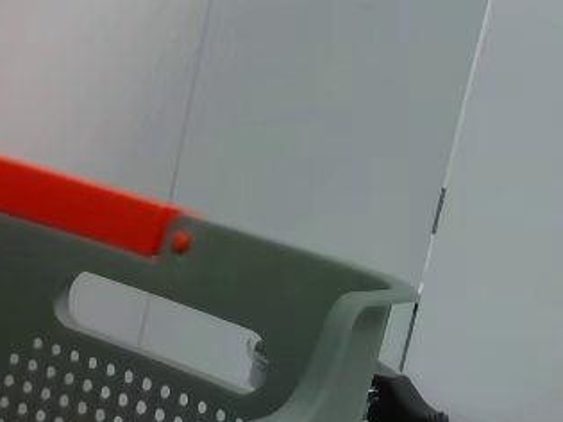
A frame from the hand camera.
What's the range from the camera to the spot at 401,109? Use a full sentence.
The distance from the camera to the spot at 401,109 comes out to 0.875 m.
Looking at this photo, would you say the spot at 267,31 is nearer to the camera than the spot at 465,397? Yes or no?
yes
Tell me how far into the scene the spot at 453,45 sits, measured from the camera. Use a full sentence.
From where the picture was taken, the spot at 453,45 is about 0.921 m away.
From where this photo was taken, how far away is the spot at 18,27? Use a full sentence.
Seen from the camera, the spot at 18,27 lies at a depth of 0.545 m.
